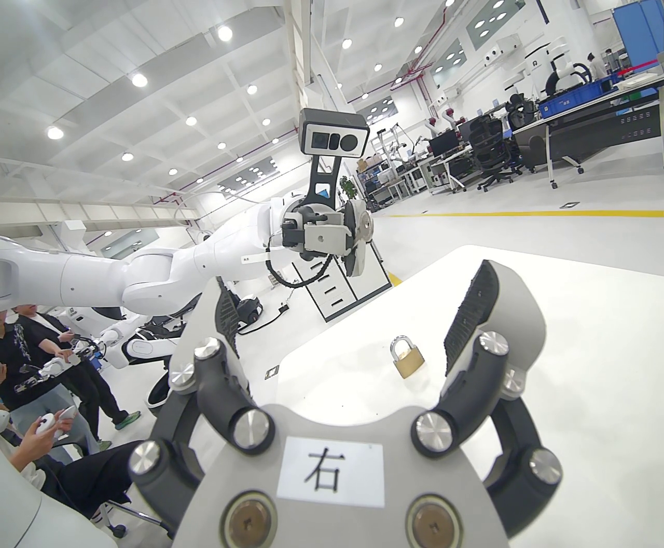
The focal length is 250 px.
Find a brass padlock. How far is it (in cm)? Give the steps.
Location: (409, 360)
Opposite edges: (394, 362), (417, 347)
Size in the image = √((417 - 394)² + (362 - 347)²) = 27 px
Real size ≈ 4.3 cm
Distance = focal length × real size / size in the image = 250 × 4.3 / 27 = 39.8 cm
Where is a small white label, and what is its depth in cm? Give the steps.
Location: (319, 470)
Opposite edges: (281, 467), (383, 476)
Size in the image = √((383 - 281)² + (476 - 467)²) = 102 px
Real size ≈ 2.1 cm
Distance = focal length × real size / size in the image = 250 × 2.1 / 102 = 5.1 cm
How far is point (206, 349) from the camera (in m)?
0.080
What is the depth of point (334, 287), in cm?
226.4
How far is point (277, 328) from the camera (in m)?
2.903
